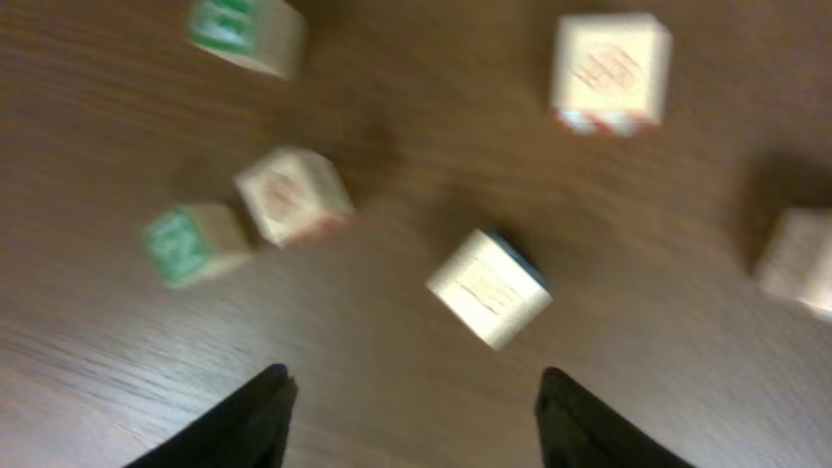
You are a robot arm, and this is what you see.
Input: Which way should the end effector shift to line up with the plain-looking pale block near column 486, row 284, left or right?
Output: right
Input: Give the along-axis distance from the fingertip plane to the plain-looking pale block near column 486, row 284. Answer in inches.
Output: 2.6
